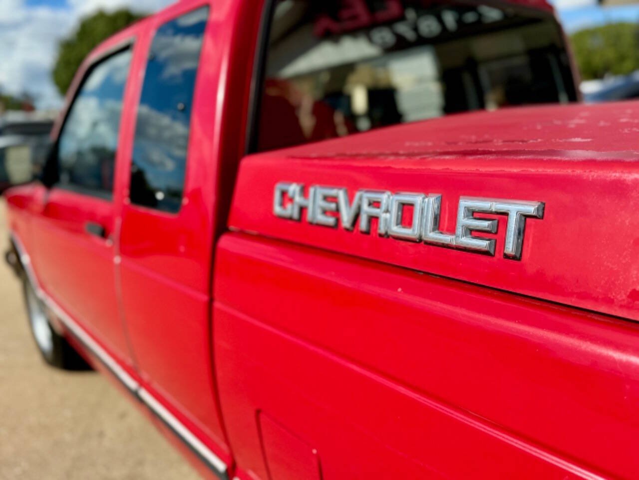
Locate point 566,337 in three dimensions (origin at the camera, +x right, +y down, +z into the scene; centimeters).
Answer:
(36, 14, 82)

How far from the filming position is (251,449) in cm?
153

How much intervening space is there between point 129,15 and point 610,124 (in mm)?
45649

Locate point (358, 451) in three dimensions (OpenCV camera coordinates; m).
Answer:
(0.08, 0.43, 1.14)

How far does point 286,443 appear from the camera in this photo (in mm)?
1352

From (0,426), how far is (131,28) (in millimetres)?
2176

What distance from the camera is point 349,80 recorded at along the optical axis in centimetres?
609

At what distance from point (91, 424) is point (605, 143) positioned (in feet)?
9.32

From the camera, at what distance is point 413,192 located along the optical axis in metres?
1.05

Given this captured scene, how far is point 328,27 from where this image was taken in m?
4.55

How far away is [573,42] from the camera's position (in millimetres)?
59781

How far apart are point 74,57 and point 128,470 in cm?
4400

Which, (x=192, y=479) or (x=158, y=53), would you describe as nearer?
(x=158, y=53)

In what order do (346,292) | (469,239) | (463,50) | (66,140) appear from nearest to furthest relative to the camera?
(469,239) → (346,292) → (66,140) → (463,50)

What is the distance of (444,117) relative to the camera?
79.5 inches

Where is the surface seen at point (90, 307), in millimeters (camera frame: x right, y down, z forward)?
(-1026, 303, 2533)

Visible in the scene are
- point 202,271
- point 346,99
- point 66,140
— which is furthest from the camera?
point 346,99

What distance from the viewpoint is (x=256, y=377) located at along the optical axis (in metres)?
1.39

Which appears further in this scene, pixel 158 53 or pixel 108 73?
pixel 108 73

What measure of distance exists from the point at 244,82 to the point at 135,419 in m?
2.10

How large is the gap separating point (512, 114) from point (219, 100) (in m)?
0.93

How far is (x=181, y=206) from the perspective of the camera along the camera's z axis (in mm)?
1675

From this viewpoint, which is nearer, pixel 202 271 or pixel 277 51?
pixel 202 271
